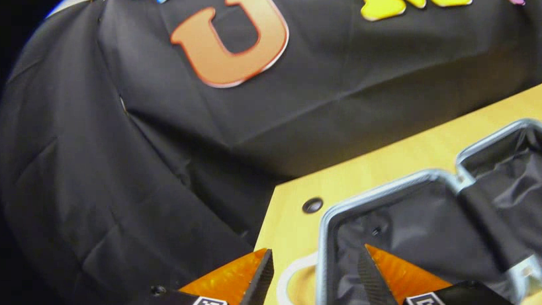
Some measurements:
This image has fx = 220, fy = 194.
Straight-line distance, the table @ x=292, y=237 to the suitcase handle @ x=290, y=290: 12.8 centimetres.
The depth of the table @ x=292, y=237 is 37.0 centimetres.
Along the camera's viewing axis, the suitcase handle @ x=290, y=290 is 25.4 centimetres out.
